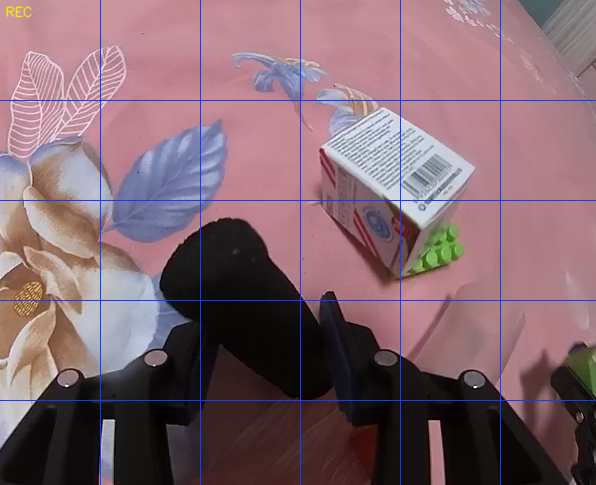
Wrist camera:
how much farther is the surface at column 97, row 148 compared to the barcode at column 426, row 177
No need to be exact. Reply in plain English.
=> Depth-wise, the surface at column 97, row 148 exceeds the barcode at column 426, row 177 by 2 centimeters.
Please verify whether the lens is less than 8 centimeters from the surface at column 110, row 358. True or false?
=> False.
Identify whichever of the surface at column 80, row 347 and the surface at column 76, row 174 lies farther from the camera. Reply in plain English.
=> Comparing the surface at column 76, row 174 and the surface at column 80, row 347, the more distant object is the surface at column 76, row 174.
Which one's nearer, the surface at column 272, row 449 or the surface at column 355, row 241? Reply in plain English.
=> Checking the surface at column 272, row 449 against the surface at column 355, row 241, the one with less depth is the surface at column 272, row 449.
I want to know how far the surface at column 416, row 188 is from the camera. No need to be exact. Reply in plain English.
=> The surface at column 416, row 188 lies at roughly 11 centimeters from the camera.
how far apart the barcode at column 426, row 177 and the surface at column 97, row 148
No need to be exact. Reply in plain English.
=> Going straight from the barcode at column 426, row 177 to the surface at column 97, row 148 covers 16 centimeters.
